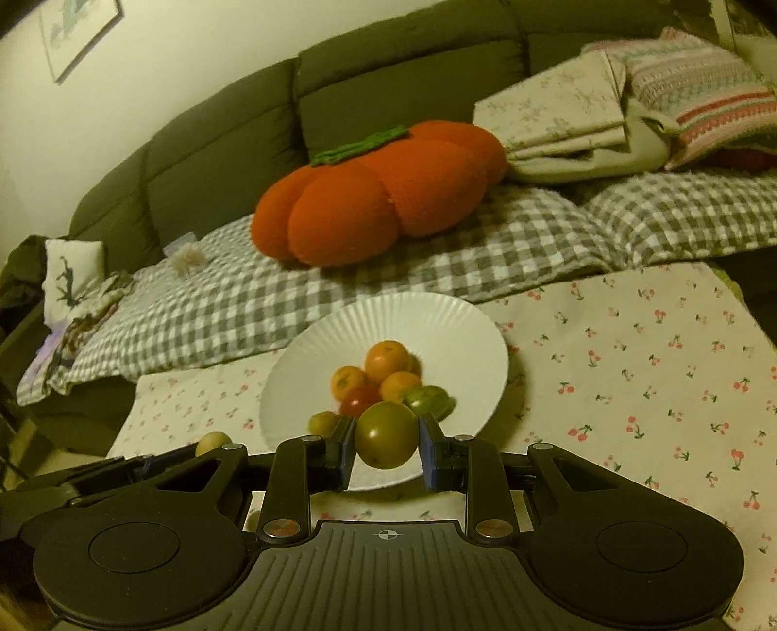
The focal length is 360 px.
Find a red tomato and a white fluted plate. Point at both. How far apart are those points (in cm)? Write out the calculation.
Red tomato: pixel (360, 397), depth: about 27.4 cm
White fluted plate: pixel (457, 342), depth: about 30.9 cm
Difference in the image plane: about 9.1 cm
Depth difference = 30.9 - 27.4 = 3.5 cm
Distance = sqrt(difference in the image plane^2 + depth difference^2) = sqrt(9.1^2 + 3.5^2) = 9.7 cm
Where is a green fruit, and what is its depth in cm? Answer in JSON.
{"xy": [430, 399], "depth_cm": 25.3}
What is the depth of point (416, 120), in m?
0.716
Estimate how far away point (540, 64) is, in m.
0.603
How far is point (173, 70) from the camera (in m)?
0.816
